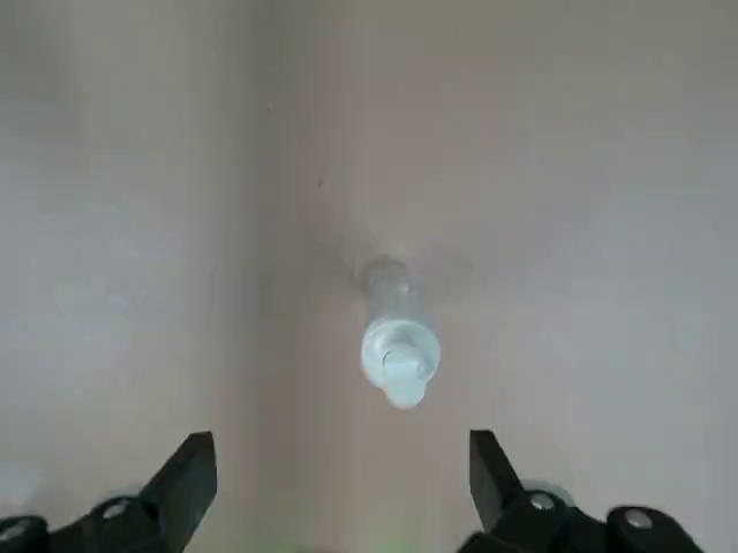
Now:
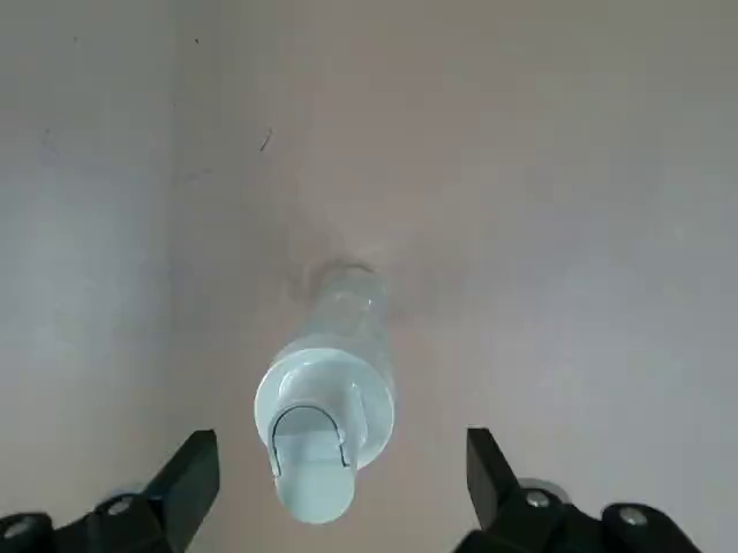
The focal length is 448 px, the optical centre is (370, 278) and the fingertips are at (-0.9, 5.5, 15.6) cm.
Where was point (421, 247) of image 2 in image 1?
[439, 246]
